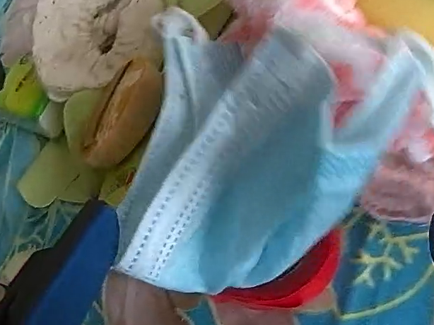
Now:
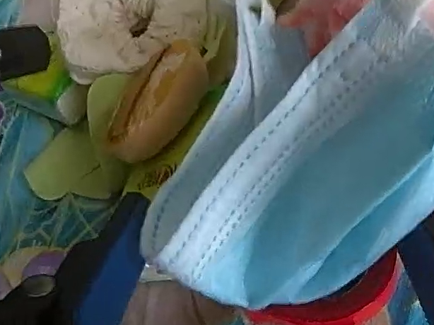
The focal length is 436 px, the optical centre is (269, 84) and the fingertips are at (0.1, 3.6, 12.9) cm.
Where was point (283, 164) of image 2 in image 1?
[214, 178]
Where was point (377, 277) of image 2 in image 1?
[314, 260]
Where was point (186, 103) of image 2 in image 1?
[144, 114]
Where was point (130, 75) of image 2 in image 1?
[99, 91]
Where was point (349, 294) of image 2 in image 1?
[291, 274]
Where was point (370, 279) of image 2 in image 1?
[309, 260]
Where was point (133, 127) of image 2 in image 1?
[100, 138]
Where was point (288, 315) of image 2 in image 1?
[244, 296]
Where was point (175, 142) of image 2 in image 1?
[137, 148]
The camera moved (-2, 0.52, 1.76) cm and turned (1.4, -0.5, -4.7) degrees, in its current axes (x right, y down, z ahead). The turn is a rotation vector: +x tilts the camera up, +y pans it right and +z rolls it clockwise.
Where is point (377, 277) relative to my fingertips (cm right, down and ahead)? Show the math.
In image 1: (314, 260)
Lens distortion: too large to triangulate
Estimated depth ≈ 11.4 cm
Right of the camera ≈ 3.1 cm
Down from the camera ≈ 5.6 cm
From the fingertips = (right, down, depth) − fingertips = (3.1, 5.6, 11.4) − (0.1, 3.6, 12.9) = (3.0, 2.0, -1.5) cm
Would closing now pinch that exact spot? maybe
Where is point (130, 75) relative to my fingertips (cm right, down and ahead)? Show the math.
In image 1: (99, 91)
Lens distortion: too large to triangulate
Estimated depth ≈ 17.6 cm
Right of the camera ≈ -5.8 cm
Down from the camera ≈ -0.3 cm
From the fingertips = (right, down, depth) − fingertips = (-5.8, -0.3, 17.6) − (0.1, 3.6, 12.9) = (-5.9, -3.9, 4.7) cm
Would closing now pinch that exact spot? no
